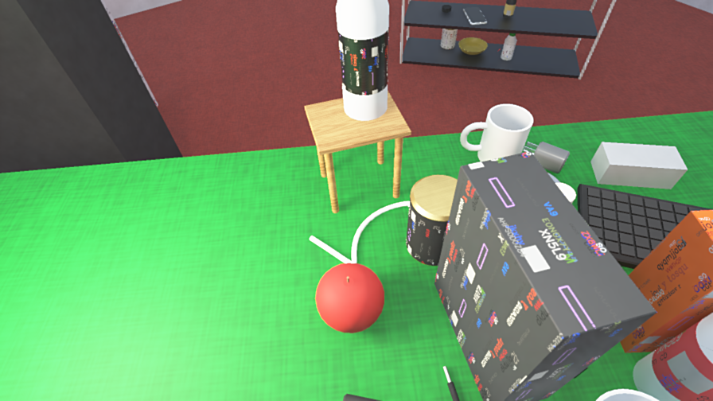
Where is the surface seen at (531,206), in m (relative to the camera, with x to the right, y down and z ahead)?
(0.143, 0.005, 0.321)

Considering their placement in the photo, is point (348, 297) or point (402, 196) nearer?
point (348, 297)

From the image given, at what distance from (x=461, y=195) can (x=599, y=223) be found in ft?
1.015

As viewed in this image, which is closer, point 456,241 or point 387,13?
point 456,241

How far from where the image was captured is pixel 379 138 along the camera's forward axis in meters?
0.511

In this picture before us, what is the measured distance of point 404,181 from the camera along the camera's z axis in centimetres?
64.3

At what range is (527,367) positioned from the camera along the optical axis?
31.0 centimetres

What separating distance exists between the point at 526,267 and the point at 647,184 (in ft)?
1.523

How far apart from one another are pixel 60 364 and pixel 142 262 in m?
0.150

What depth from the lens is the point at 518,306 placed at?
0.303 m

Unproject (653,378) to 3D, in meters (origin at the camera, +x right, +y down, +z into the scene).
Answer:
(0.306, 0.183, 0.406)

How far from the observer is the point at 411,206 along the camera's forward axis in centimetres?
48.6

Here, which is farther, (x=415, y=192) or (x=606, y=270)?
(x=415, y=192)

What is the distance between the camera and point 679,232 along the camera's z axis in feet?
1.212

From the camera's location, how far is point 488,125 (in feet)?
2.005

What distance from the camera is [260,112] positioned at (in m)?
1.810

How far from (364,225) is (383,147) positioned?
0.463ft
